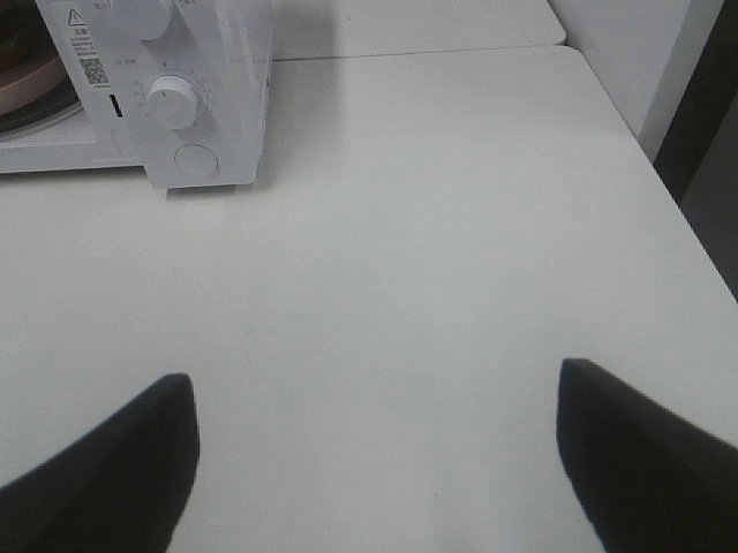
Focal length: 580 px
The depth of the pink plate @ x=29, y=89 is 52 cm.
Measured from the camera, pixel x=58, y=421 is 38 cm away.
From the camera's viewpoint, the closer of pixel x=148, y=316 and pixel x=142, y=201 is pixel x=148, y=316.
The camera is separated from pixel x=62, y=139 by 50 cm.
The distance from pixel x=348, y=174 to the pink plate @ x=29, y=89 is 29 cm.
